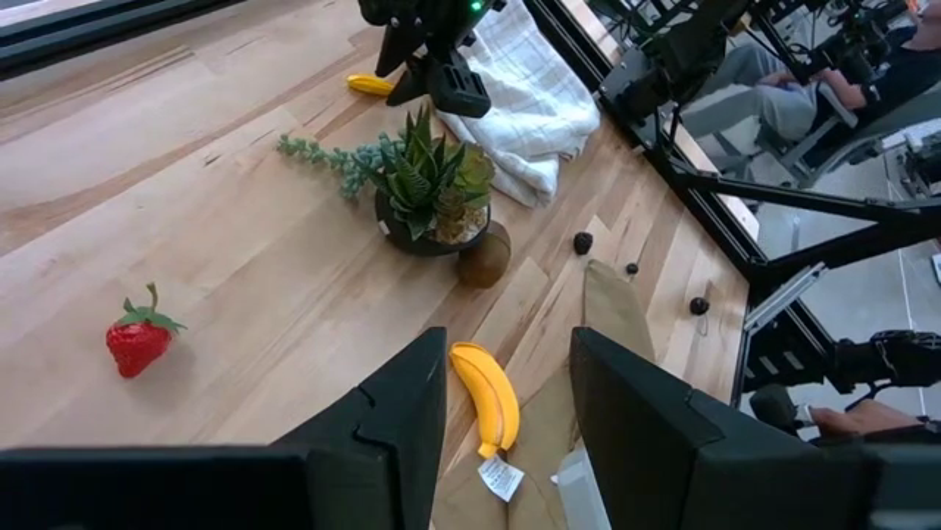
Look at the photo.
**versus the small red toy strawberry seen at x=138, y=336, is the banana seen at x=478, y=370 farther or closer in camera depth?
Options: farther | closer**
farther

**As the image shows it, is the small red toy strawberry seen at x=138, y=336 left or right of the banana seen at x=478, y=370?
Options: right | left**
left

